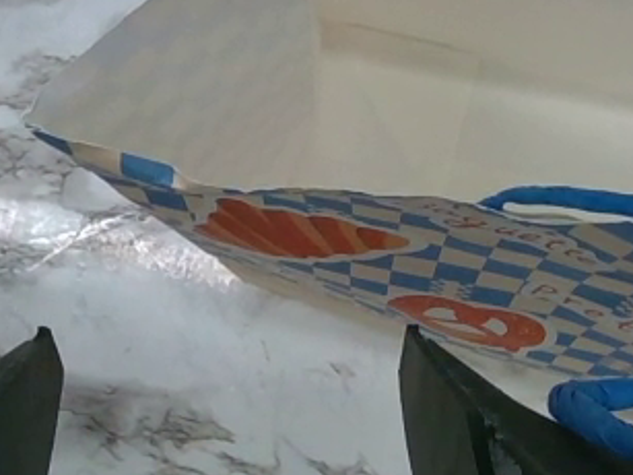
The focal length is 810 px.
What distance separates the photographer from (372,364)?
1.386 ft

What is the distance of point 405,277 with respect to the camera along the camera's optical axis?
0.240 m

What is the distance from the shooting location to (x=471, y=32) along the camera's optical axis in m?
0.409

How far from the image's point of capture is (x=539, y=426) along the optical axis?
101 millimetres

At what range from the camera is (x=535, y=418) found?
105 mm

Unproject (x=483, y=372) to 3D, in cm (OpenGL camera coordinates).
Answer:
(8.4, -6.9, -41.7)

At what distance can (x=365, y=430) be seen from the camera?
418 mm

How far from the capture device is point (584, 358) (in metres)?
0.269

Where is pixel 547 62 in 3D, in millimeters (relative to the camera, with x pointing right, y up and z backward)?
(116, 88, -418)

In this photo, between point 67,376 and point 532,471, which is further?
point 67,376

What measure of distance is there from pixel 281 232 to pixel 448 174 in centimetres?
22.3

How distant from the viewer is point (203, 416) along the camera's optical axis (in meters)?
0.426

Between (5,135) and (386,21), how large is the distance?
0.742 feet

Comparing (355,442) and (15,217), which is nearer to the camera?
(355,442)

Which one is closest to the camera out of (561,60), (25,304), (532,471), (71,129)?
(532,471)

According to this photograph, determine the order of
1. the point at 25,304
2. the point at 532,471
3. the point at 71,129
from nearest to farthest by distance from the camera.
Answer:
the point at 532,471 < the point at 71,129 < the point at 25,304

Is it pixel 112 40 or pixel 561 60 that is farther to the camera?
pixel 561 60

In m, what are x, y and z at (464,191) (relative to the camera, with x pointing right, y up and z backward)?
(0.077, 0.024, -0.433)

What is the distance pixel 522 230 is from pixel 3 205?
347 millimetres

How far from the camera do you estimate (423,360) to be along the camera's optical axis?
13.3 cm

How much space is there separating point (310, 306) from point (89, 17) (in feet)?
0.698

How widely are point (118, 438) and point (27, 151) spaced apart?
0.171 m

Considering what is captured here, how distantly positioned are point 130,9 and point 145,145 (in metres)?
0.294
